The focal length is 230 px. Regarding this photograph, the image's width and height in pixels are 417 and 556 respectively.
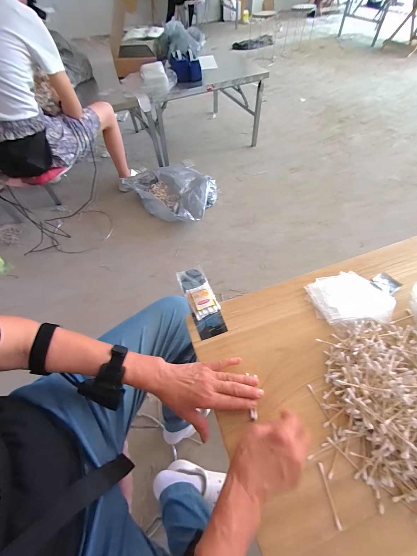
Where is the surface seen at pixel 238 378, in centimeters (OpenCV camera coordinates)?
(5.3, 17.7, 40.3)

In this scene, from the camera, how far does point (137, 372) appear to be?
362mm

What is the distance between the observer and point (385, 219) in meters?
1.308

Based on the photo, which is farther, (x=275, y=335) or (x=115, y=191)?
(x=115, y=191)

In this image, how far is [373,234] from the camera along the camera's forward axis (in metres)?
1.259

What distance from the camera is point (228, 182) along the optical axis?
63.31 inches

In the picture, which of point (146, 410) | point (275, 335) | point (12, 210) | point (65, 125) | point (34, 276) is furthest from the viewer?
point (12, 210)

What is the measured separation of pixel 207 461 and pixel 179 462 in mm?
96

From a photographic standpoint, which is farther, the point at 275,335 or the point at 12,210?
the point at 12,210

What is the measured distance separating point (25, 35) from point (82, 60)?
35.93 inches

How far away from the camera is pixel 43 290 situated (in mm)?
1126

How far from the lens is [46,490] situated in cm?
26.0

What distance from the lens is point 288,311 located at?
498 millimetres

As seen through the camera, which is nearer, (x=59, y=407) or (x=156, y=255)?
(x=59, y=407)

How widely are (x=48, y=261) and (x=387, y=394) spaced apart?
1.497 metres

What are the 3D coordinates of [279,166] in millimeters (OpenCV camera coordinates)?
(515, -814, 1673)

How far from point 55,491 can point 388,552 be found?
1.407ft

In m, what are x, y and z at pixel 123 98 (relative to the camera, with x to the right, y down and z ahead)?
(-0.470, -0.997, 1.273)

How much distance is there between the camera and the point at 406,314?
0.482m

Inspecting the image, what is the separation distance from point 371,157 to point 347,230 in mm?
765

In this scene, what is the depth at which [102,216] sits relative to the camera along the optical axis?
1441 millimetres

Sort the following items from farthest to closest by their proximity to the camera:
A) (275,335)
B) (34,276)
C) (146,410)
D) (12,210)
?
1. (12,210)
2. (34,276)
3. (146,410)
4. (275,335)

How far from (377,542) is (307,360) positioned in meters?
0.239
